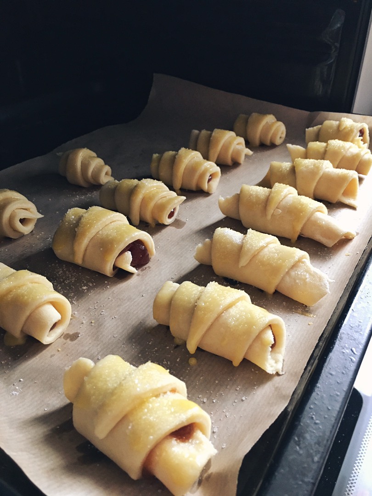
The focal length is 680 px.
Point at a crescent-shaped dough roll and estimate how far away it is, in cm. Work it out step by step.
Location: (264, 264)
Endpoints: (202, 243), (328, 287)
Size in the image = sqrt((328 - 202)^2 + (287 - 243)^2) = 133 px
Actual size: about 8.5 cm
Depth = focal length * actual size / size in the image = 680 * 8.5 / 133 = 43.5 cm
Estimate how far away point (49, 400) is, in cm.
36.5
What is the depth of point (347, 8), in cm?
56.4
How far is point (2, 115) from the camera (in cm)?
56.1
